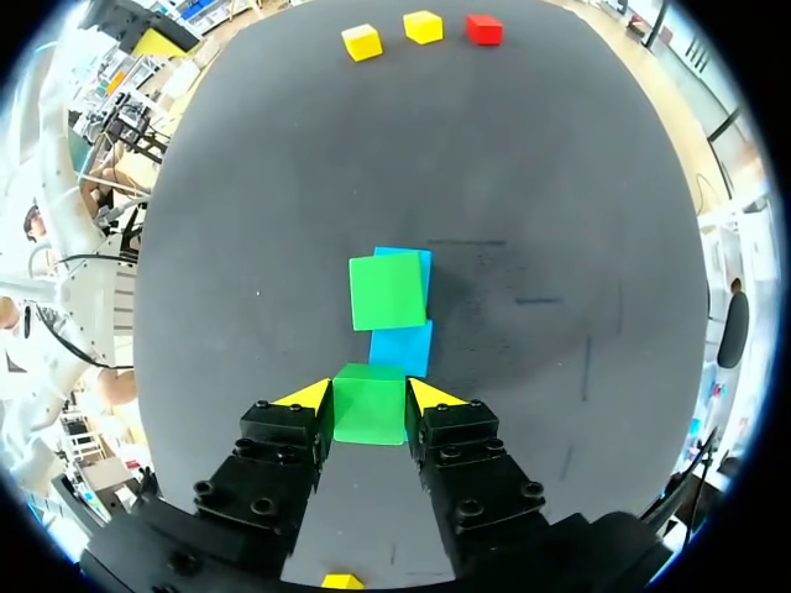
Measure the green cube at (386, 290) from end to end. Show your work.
Actual size ~ 2.9 cm
Endpoints: (384, 256), (390, 327)
Size in pixels = sqrt((390 - 384)**2 + (327 - 256)**2) = 71 px
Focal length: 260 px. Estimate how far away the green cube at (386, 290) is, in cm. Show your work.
Depth = focal length * actual size / size in pixels = 260 * 2.9 / 71 = 10.6 cm
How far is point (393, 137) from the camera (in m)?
0.174
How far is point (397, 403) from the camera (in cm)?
10.1
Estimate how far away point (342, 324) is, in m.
0.166
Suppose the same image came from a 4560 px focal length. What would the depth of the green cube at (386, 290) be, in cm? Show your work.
Depth = focal length * actual size / size in pixels = 4560 * 2.9 / 71 = 186.3 cm
